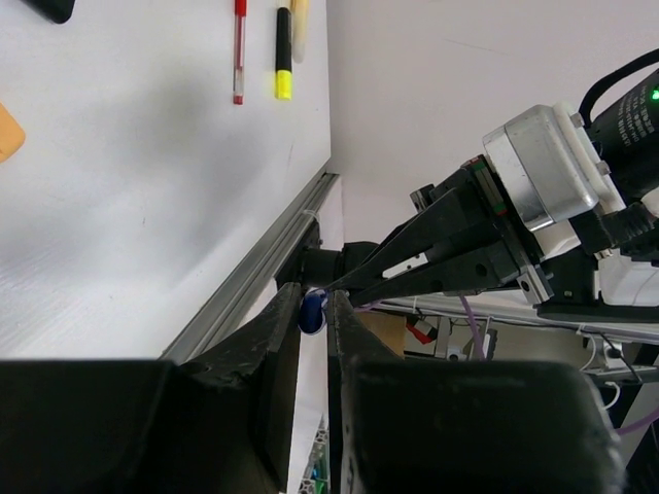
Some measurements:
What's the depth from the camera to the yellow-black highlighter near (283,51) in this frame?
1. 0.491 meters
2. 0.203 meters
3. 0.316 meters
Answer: 1. 0.491 meters
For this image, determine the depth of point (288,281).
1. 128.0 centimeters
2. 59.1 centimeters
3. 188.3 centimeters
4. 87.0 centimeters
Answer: 2. 59.1 centimeters
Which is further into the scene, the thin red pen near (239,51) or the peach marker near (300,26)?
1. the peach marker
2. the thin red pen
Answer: 1. the peach marker
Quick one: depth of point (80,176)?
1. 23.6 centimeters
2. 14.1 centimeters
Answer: 1. 23.6 centimeters
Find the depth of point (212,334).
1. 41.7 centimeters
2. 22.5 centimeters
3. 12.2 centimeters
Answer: 1. 41.7 centimeters
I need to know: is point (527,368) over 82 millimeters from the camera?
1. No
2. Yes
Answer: 1. No
